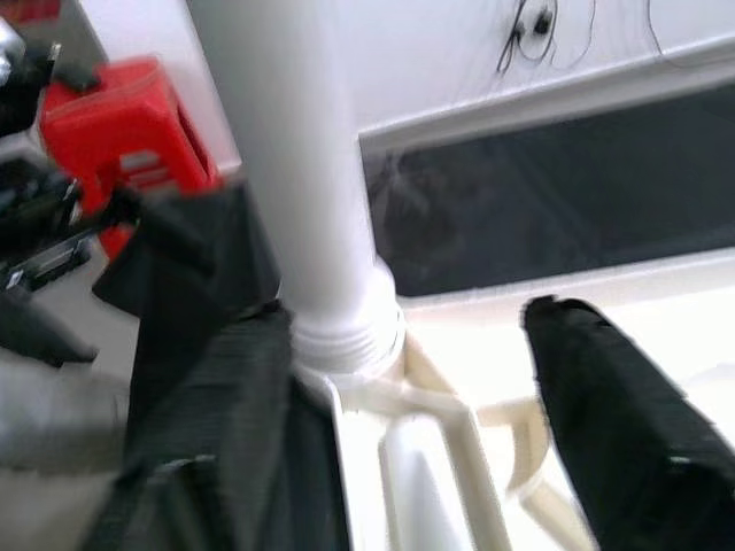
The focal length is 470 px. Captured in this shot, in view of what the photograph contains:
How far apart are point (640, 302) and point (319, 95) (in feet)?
0.611

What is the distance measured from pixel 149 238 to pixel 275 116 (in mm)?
181

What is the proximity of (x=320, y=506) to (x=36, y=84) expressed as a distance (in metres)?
0.220

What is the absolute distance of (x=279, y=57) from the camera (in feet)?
0.466

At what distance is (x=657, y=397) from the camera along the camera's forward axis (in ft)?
0.217

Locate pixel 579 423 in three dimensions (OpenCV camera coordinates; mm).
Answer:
(35, 25, 77)

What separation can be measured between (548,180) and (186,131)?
0.980 meters

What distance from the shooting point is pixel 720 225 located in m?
0.271

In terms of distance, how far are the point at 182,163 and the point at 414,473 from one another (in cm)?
108.1

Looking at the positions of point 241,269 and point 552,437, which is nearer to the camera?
point 552,437

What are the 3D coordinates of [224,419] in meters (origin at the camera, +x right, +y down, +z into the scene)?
(-0.019, 0.020, 0.062)

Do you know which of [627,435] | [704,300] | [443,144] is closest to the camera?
[627,435]

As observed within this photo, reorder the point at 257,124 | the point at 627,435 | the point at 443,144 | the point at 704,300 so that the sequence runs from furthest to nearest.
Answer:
1. the point at 443,144
2. the point at 704,300
3. the point at 257,124
4. the point at 627,435

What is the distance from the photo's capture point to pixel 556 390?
86 mm

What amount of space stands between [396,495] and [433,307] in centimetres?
8.5

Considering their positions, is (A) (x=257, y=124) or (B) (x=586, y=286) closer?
(A) (x=257, y=124)

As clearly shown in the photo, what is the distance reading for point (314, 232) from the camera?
184 millimetres

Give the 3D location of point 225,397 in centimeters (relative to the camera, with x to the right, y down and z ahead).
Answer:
(-2.0, 1.8, 6.6)

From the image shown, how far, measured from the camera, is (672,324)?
22.6cm

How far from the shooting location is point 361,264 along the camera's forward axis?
0.686ft

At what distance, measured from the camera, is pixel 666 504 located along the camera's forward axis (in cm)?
6.2

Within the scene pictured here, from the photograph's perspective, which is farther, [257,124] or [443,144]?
[443,144]

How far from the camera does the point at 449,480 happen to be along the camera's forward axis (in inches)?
6.78
